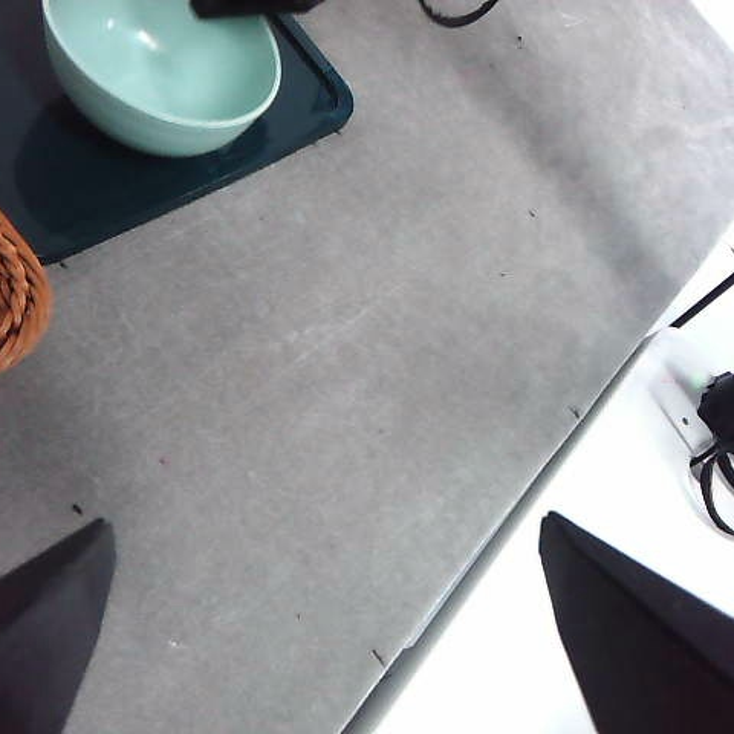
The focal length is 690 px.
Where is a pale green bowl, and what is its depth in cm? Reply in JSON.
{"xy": [173, 83], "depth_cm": 40.5}
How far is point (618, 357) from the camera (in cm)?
50.9
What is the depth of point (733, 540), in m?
0.483
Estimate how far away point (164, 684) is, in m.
0.294
